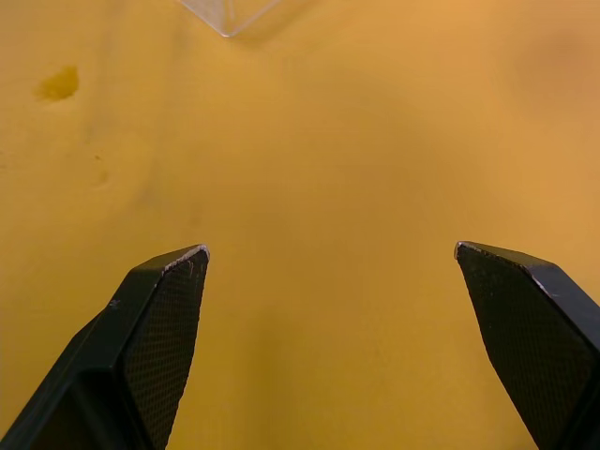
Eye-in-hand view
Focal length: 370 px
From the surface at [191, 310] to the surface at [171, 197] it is 6.0 cm.
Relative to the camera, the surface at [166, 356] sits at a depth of 7.1 cm.
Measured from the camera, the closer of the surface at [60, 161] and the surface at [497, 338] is the surface at [497, 338].
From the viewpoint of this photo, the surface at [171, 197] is 13.6 cm away.
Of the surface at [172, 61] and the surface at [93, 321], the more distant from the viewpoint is the surface at [172, 61].
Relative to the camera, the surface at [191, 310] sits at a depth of 8.9 cm.
